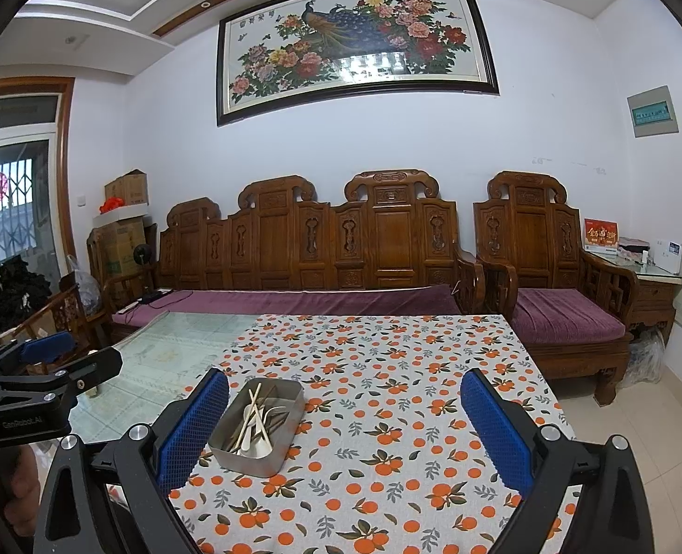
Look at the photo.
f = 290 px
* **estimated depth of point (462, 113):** 134 cm.
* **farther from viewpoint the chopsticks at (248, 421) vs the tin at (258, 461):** The chopsticks.
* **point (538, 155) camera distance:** 128 cm.
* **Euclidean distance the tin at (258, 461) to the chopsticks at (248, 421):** 13 cm.
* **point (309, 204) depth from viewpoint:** 165 cm.
